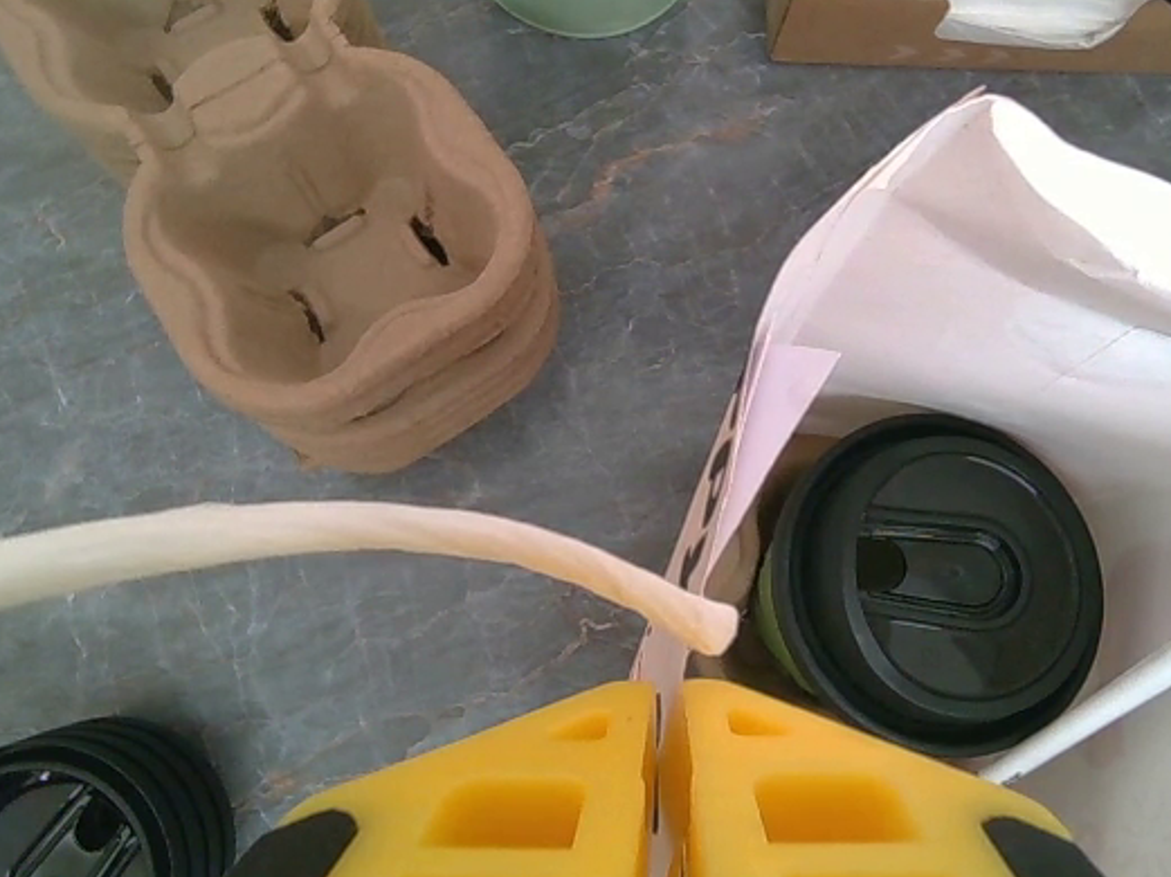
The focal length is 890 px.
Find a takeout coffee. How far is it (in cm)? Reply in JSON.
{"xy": [929, 579], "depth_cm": 21.6}
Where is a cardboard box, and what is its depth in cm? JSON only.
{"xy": [879, 30], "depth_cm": 36.7}
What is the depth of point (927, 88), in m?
0.397
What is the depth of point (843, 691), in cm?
20.9
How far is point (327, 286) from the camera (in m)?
0.286
